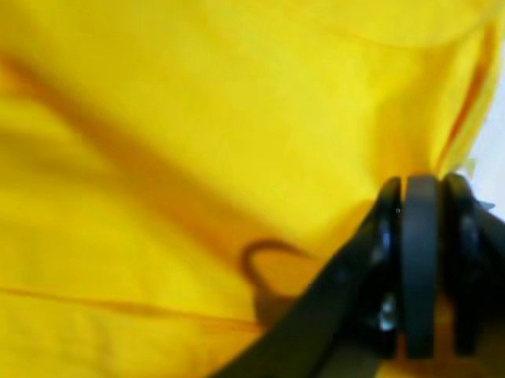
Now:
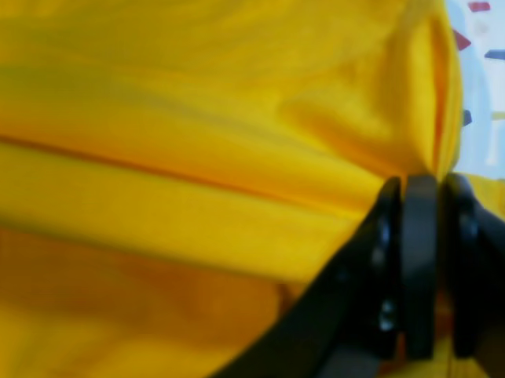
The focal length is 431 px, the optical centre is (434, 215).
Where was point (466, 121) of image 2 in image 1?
out of view
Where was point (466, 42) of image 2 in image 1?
out of view
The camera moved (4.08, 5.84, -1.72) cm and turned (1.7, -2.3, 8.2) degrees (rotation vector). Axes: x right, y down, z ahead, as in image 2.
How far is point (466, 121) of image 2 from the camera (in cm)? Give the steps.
Same point in image 1: out of view, so can't triangulate
Depth by eye ≈ 18.9 cm
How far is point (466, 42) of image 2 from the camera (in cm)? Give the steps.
Same point in image 1: out of view, so can't triangulate
Depth by eye ≈ 19.2 cm
